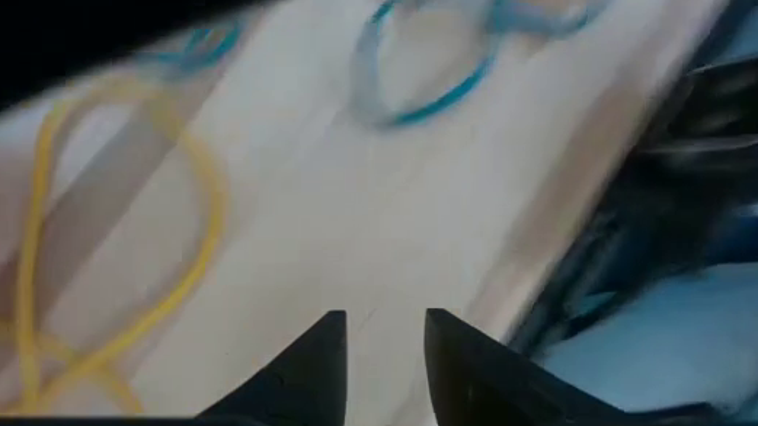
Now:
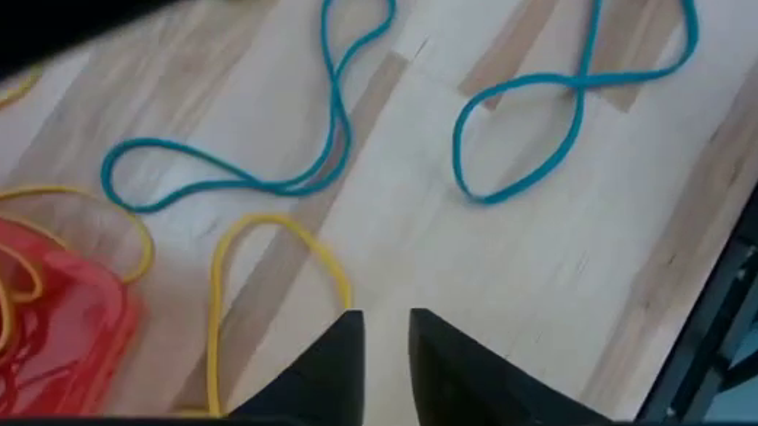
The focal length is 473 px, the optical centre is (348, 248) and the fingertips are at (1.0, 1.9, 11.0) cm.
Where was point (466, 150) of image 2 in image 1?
[380, 57]
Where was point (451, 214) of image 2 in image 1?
[349, 133]
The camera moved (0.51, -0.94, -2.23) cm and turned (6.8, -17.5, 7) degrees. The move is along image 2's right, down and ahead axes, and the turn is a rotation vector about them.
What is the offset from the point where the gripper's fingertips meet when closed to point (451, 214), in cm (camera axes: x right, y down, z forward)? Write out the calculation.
In image 1: (349, 133)
Lens distortion: small
Corrected for the turn = (349, 133) rotated by (-6.8, 17.5, -7) degrees = (485, 179)
Shift in y = 179 - 214 = -35 px
Pixels from centre = 179 - 248 = -69 px
Depth = (focal length * move down - pixels from centre * move ahead) / shift = (473 * (-0.94) - (-69) * (-2.23)) / (-35) = (-444.62 - 153.87) / (-35) = -598.49 / (-35) = 17.1 cm
Right of the camera = (x - centre x) * depth / focal length = (451 - 348) * 17.1 / 473 = 3.7 cm
Down from the camera = (y - centre y) * depth / focal length = (214 - 248) * 17.1 / 473 = -1.2 cm
Offset = (right, down, depth) - fingertips = (3.7, -1.2, 17.1) - (1.0, 1.9, 11.0) = (2.7, -3.1, 6.1) cm
If I closed now, would that point be between the fingertips? no
